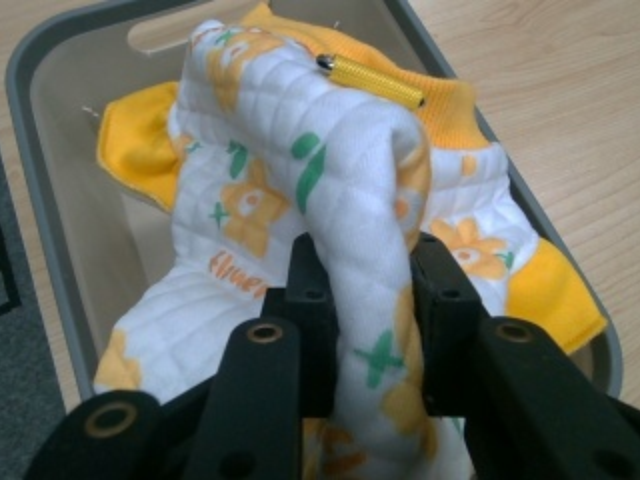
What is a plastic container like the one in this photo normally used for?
It is normally used for storing or carrying things.
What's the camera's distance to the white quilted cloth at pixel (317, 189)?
The depth is 3.4 inches.
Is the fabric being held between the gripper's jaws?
Yes, it is.
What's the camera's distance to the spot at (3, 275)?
34.2 inches from the camera.
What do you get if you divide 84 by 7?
Dividing 84 by 7 gives 12.
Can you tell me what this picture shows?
A black gripper is pinching a white quilted garment or cloth with yellow flowers and yellow trim over a grey plastic bin on a wooden surface, with a small yellow cylinder resting on the fabric.
